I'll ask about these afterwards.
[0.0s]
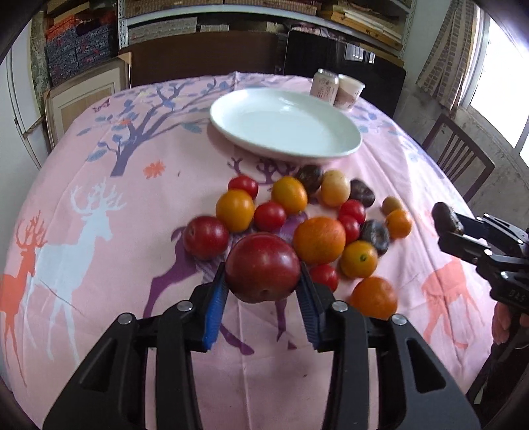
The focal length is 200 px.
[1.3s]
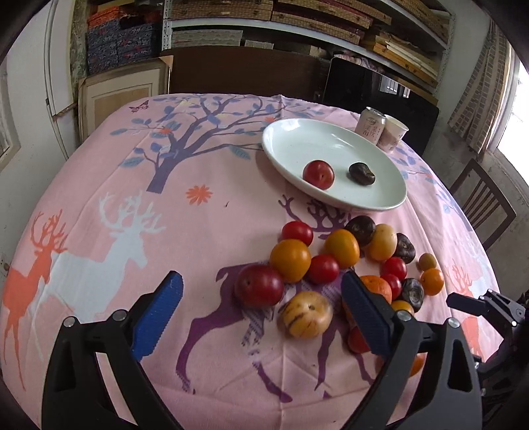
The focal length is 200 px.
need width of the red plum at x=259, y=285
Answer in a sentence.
The red plum at x=259, y=285 has a width of 4.0 cm.
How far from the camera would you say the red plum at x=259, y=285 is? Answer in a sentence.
The distance between the lens and the red plum at x=259, y=285 is 14.5 cm.
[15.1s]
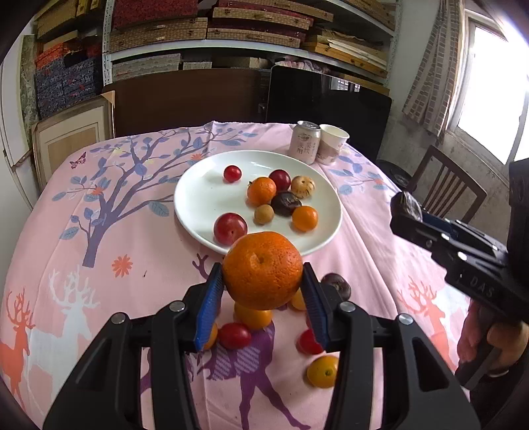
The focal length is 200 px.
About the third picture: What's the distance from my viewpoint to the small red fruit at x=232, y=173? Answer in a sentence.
The camera depth at the small red fruit at x=232, y=173 is 33.8 cm.
